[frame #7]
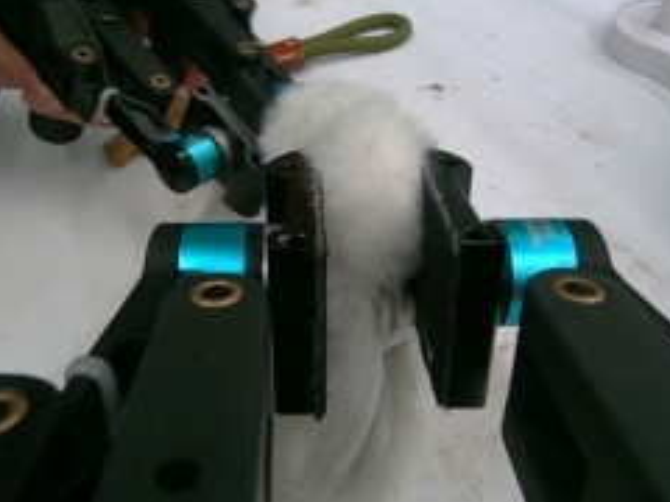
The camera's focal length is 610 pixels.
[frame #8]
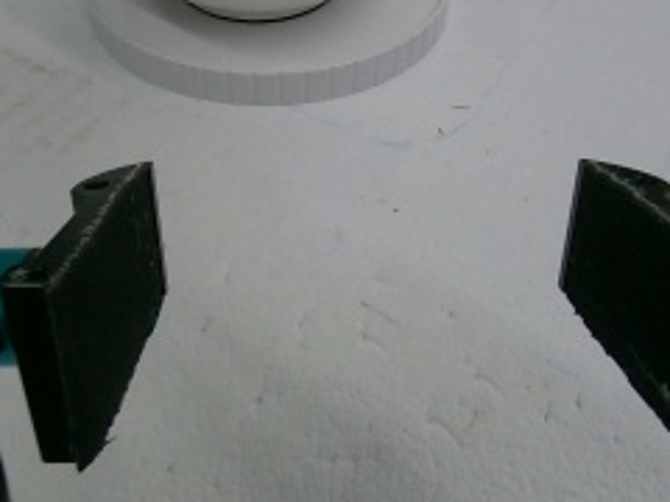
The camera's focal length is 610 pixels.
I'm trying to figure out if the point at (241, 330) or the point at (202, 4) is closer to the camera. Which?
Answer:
the point at (241, 330)
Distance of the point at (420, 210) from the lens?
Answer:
207 millimetres
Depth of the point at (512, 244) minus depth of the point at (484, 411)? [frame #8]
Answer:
35 millimetres
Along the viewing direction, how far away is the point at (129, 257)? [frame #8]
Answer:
98 millimetres
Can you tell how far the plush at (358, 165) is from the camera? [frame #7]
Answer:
96 millimetres
